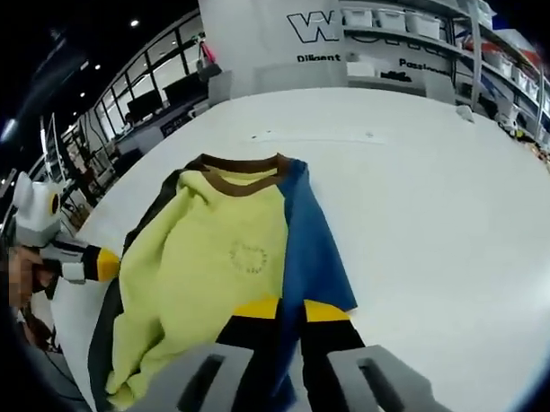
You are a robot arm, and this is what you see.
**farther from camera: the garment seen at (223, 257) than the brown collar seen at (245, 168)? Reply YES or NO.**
NO

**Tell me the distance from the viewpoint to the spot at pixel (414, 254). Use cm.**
Approximately 13.1 cm.

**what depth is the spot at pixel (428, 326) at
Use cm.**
8.4 cm.

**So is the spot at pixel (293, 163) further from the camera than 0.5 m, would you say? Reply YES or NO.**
NO

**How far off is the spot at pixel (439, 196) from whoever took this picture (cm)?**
Roughly 16.7 cm from the viewpoint.

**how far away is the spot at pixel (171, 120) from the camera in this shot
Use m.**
I'd say 1.764 m.

